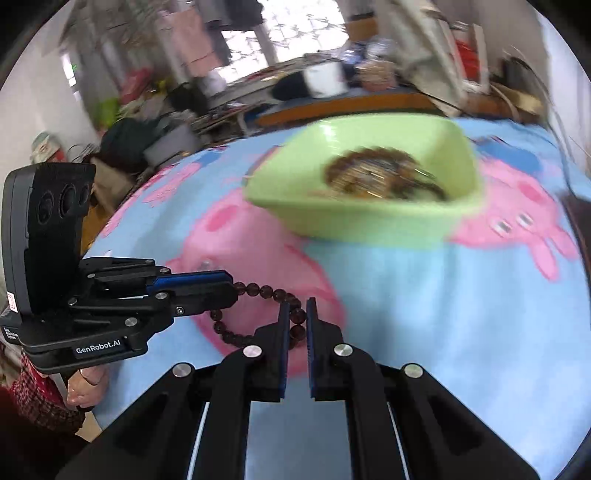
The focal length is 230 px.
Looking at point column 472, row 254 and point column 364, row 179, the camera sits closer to point column 472, row 254.
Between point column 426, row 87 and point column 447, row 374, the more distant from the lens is point column 426, row 87.
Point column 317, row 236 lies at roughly 174 millimeters from the camera.
